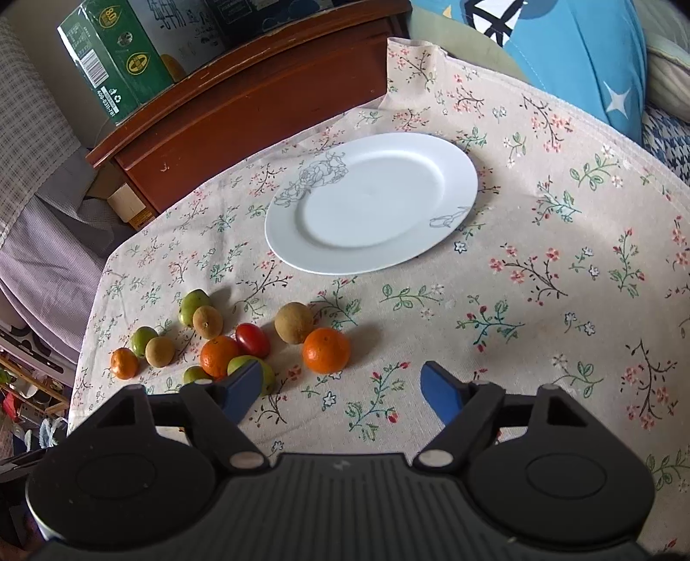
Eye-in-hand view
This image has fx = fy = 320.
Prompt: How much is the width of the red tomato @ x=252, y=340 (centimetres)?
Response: around 2.1 cm

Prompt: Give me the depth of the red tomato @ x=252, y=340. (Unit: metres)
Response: around 0.229 m

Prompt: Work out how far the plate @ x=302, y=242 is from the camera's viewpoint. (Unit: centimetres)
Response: around 28.3 cm

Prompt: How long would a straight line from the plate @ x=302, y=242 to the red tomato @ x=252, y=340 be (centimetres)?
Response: around 10.1 cm

